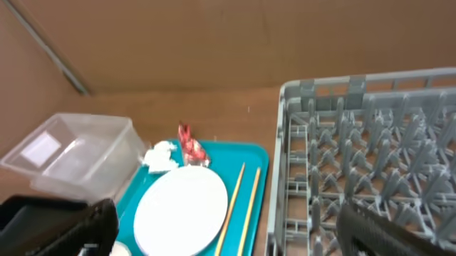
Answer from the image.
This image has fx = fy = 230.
**To get the plate near x=181, y=210 to the grey dish rack near x=366, y=143, which way does it have to go in the frame: down or up?**
Up.

**To reach the plate near x=181, y=210, which way would the grey dish rack near x=366, y=143 need to slide across the image, right or left?**
Left.

